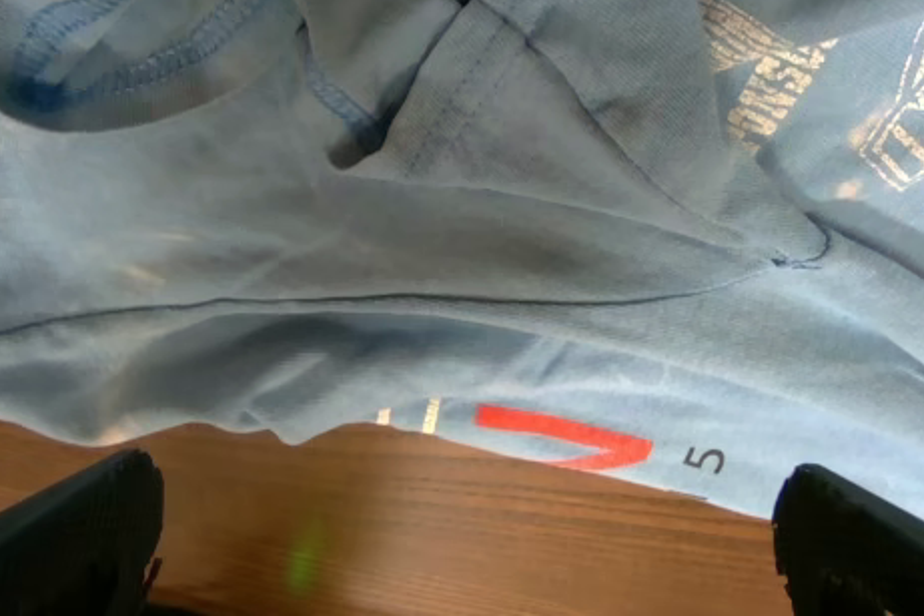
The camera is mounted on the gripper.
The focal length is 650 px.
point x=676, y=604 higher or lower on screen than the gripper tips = Lower.
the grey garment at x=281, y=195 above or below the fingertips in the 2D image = Above.
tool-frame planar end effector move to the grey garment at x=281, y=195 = Left by 1.9 inches, up by 0.5 inches.
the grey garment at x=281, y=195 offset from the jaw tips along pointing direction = 3.4 inches.
